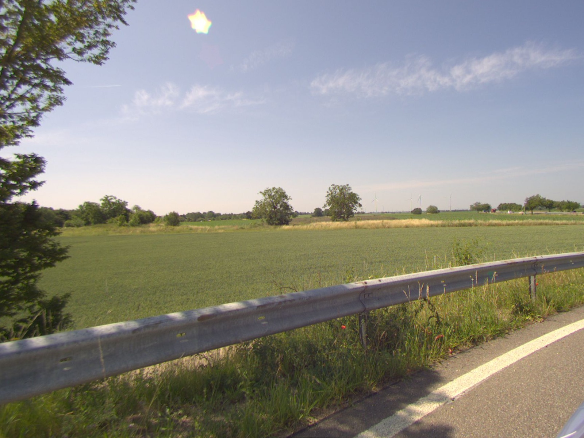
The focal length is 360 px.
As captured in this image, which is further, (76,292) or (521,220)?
(521,220)

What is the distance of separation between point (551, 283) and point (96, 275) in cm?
2656

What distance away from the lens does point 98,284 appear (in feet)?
74.2

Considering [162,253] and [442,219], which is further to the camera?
[442,219]

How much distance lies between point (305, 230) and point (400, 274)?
153 ft

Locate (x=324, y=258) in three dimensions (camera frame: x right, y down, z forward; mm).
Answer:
(2662, 3112, 29459)

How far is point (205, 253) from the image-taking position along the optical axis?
1466 inches

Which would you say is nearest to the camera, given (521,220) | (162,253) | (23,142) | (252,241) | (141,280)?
(23,142)

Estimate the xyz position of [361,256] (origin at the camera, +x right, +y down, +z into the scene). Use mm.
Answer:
(5814, 2990, 30017)

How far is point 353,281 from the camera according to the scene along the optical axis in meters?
19.7

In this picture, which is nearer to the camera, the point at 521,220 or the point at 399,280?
the point at 399,280

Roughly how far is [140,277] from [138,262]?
911 centimetres

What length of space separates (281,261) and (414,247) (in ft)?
49.1

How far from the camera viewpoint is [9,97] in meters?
6.08

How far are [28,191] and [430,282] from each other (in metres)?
19.0

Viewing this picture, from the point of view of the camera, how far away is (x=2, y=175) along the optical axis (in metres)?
5.73

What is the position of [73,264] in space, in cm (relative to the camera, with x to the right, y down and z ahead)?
(-1900, 381, 3273)

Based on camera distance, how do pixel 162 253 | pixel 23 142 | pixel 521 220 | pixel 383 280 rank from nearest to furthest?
pixel 23 142 → pixel 383 280 → pixel 162 253 → pixel 521 220

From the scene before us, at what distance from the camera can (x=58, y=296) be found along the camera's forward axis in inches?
758

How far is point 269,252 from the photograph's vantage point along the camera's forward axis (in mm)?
36188

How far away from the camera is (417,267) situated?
2333 centimetres

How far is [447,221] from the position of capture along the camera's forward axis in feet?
229

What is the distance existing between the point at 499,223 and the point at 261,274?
6055 cm
